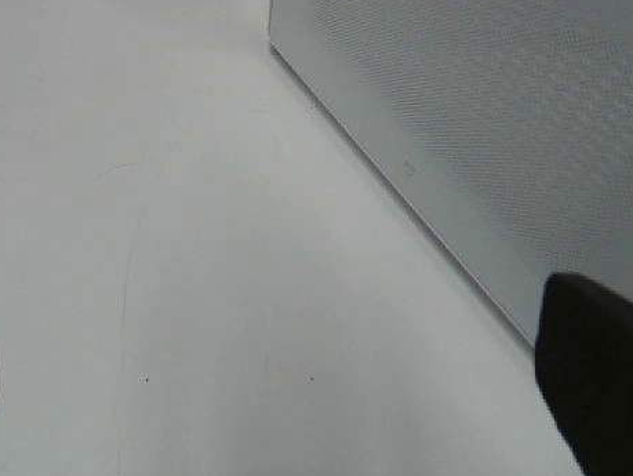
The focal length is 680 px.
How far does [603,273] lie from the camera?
338 mm

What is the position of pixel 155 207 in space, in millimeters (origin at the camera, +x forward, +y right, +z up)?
(439, -105, 20)

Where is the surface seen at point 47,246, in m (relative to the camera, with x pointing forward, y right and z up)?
(0.412, -0.166, -0.005)

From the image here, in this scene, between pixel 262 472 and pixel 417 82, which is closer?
pixel 262 472

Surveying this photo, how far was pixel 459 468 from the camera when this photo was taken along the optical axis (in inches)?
14.67

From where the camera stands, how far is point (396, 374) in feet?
1.301

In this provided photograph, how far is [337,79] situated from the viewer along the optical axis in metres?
0.468

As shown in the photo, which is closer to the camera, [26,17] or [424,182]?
[424,182]

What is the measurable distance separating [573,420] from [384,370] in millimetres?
282

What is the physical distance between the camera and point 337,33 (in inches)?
17.47

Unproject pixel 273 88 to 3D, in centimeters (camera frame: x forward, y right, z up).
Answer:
(51.3, -3.3, 11.4)

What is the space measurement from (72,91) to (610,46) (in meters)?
0.364

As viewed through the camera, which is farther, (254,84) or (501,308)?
(254,84)

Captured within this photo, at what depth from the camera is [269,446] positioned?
0.365m

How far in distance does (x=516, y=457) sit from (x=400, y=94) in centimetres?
21.1

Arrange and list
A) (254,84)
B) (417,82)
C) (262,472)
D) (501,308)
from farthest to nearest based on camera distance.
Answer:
(254,84), (501,308), (417,82), (262,472)

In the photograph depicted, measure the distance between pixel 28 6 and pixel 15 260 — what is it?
0.814 ft

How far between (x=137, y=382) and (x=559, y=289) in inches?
11.73

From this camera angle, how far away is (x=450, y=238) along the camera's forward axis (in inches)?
17.26

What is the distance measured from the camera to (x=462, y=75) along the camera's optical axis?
36.1 centimetres

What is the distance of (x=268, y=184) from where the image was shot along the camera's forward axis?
0.461m

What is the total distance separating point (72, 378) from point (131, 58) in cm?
26.0

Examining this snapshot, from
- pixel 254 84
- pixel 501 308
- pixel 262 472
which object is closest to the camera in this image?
pixel 262 472
